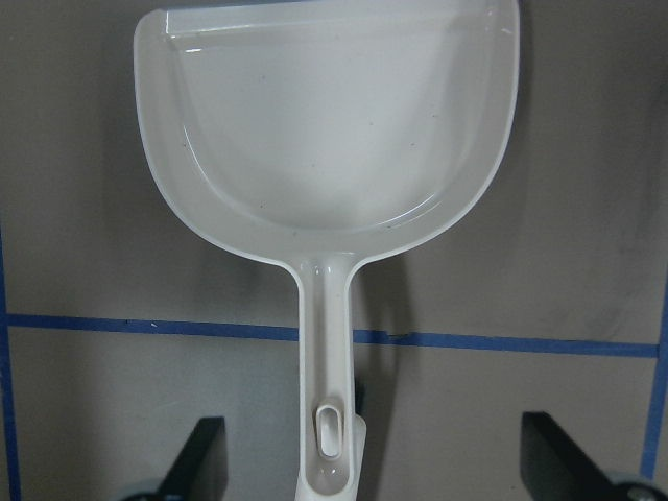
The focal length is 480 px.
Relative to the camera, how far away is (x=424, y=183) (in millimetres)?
323

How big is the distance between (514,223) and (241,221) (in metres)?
0.185

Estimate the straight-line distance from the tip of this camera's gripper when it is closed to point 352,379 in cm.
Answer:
10.8

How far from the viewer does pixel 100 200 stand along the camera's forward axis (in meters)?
0.350

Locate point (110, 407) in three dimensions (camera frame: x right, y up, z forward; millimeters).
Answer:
(-173, -119, 371)

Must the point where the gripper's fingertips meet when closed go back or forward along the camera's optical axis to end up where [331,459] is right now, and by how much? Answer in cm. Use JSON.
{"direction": "forward", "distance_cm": 10.8}

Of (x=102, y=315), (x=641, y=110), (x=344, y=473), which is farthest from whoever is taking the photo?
(x=102, y=315)

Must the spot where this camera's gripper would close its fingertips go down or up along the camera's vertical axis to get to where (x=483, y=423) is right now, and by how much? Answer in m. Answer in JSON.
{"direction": "down", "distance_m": 0.065}

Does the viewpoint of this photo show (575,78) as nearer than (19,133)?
Yes

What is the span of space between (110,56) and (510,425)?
38.2cm

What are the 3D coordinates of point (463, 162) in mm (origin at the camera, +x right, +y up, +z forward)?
(83, 58, 312)

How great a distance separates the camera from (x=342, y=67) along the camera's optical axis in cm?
31.9

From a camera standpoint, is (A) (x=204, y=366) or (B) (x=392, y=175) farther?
(A) (x=204, y=366)

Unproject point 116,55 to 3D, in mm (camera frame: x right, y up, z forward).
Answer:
(-151, 136, 334)

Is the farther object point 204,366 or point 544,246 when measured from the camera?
point 204,366

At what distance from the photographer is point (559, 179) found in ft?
1.048

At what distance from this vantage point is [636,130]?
1.021 ft

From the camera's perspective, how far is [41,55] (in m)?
0.339

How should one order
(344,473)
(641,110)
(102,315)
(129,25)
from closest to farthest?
(344,473), (641,110), (129,25), (102,315)

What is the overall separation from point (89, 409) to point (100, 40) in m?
0.273

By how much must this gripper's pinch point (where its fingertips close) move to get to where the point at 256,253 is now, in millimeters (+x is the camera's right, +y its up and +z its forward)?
(-59, 57, 124)

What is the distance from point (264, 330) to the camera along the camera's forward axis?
352 mm

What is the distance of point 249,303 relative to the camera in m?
0.350

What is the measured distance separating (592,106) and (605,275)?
0.365 ft

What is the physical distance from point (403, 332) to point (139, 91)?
0.774 feet

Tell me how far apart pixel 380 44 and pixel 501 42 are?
0.075 metres

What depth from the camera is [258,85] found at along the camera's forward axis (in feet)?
1.070
